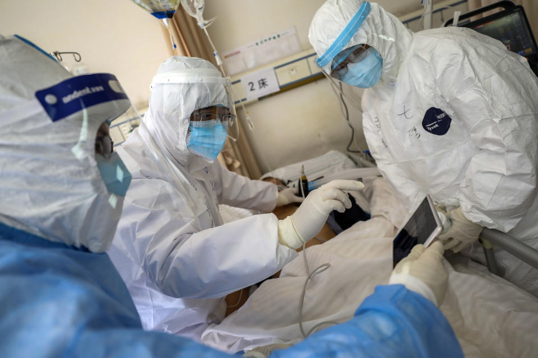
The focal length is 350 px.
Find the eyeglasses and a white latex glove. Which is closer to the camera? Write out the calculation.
Eyeglasses: at (214, 118), depth ≈ 107.5 cm
White latex glove: at (315, 211), depth ≈ 85.1 cm
Compare the depths: 85.1 < 107.5
Closer: white latex glove
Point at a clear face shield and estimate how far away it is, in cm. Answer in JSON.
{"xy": [200, 108], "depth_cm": 104.9}
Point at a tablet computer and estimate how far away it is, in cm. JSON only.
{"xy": [417, 230], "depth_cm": 72.9}
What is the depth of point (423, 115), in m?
1.01
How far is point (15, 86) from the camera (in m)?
0.52
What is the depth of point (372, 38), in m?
1.02
